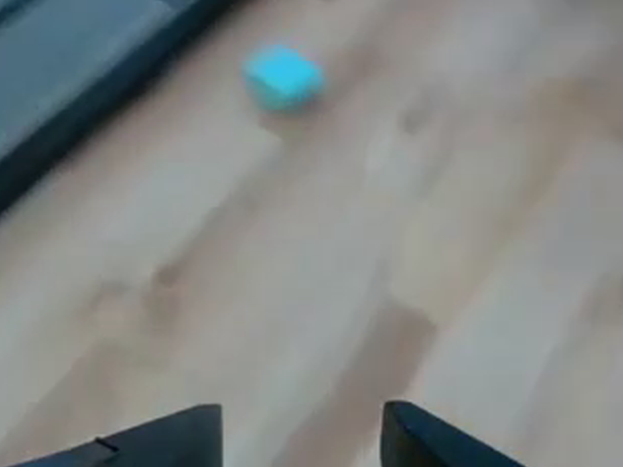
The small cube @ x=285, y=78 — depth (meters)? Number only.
0.366

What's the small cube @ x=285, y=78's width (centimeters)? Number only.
3.6

